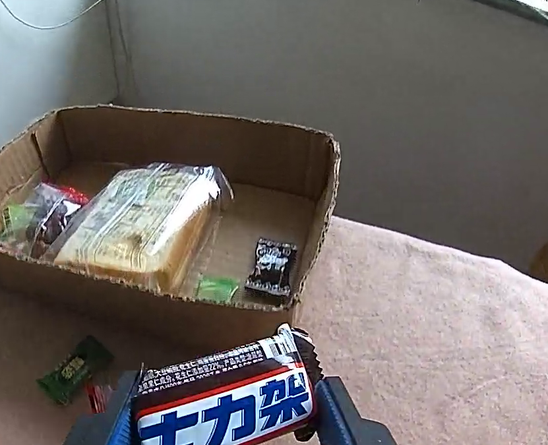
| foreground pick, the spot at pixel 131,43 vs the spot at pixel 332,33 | the spot at pixel 332,33 |
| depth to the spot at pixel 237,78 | 733 millimetres |
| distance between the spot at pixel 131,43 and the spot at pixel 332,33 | 396 millimetres |
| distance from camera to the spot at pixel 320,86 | 699 millimetres |
